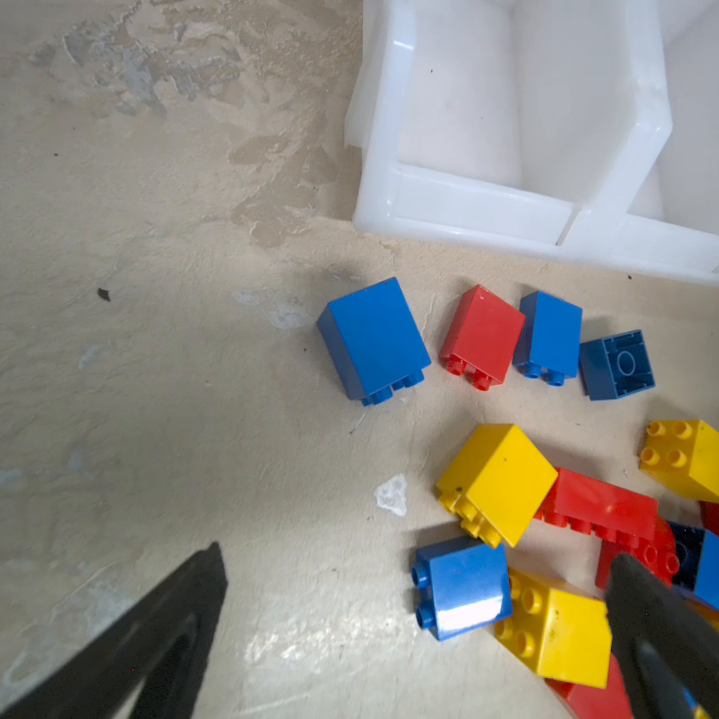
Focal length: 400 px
Is the blue lego at (x=366, y=323) at a distance of more than 2 inches from the gripper's fingertips, in a straight line?
A) Yes
B) No
Answer: A) Yes
Is the gripper's alignment error with respect to the yellow brick at (x=494, y=485) more than 1.2 inches?
A) Yes
B) No
Answer: A) Yes
In relation to the yellow brick at (x=494, y=485), is the small blue brick at (x=613, y=358) right or left in the image?
A) left
B) right
Answer: B) right
For reaching the yellow brick at (x=494, y=485), does the small blue brick at (x=613, y=358) go up or down in the picture?
A) up
B) down
Answer: B) down
